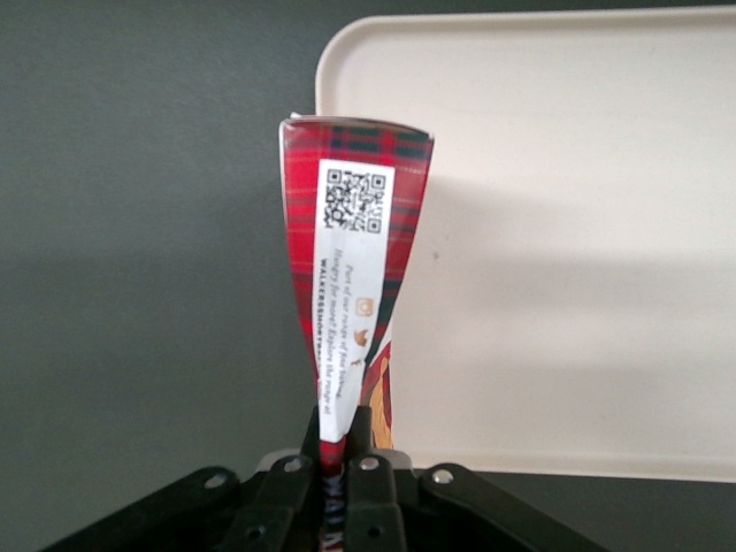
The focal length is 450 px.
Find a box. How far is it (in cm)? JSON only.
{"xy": [351, 289], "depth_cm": 11.5}
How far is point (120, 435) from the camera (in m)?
0.314
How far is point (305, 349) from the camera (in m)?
0.291
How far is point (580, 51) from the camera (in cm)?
24.1
